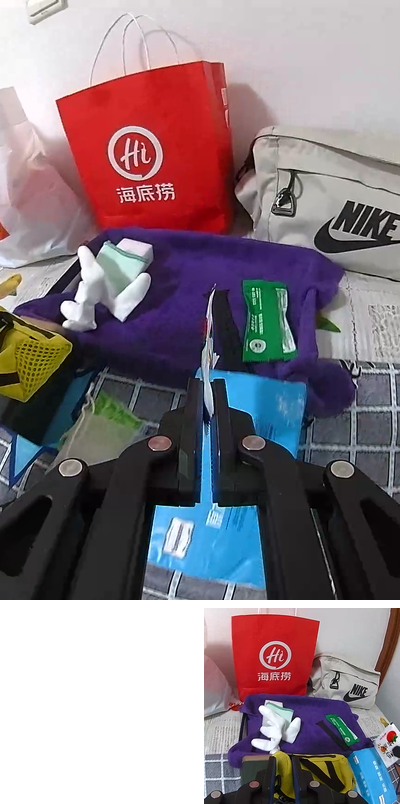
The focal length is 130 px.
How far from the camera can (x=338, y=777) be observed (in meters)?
0.119

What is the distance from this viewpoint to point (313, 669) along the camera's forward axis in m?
0.450

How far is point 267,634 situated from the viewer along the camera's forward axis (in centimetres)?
27.5

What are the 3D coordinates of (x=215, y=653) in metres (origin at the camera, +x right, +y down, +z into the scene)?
(-0.290, -0.204, 0.339)

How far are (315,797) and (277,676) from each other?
0.341 m

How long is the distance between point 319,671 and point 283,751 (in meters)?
0.304

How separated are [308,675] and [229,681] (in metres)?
0.250

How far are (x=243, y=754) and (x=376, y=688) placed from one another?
0.569 m

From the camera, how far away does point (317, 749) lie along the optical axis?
0.292 metres

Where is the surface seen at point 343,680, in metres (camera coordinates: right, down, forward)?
(0.148, -0.094, 0.427)

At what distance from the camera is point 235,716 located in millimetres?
323

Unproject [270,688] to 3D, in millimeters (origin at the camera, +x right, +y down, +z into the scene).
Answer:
(-95, -57, 380)

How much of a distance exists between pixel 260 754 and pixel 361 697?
43.2 centimetres

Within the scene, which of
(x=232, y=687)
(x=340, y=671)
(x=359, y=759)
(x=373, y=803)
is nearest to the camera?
(x=373, y=803)

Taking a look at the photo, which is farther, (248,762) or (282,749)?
(282,749)

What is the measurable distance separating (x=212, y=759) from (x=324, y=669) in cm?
42.3

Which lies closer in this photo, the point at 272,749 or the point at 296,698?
the point at 272,749

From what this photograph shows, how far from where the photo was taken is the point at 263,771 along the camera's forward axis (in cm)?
8.6

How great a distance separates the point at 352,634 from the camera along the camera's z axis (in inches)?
19.05

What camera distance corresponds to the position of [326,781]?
0.113 meters

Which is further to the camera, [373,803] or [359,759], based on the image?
[359,759]

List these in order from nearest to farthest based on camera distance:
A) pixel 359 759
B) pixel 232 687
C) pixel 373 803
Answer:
pixel 373 803, pixel 359 759, pixel 232 687

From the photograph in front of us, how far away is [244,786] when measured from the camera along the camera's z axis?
62 millimetres
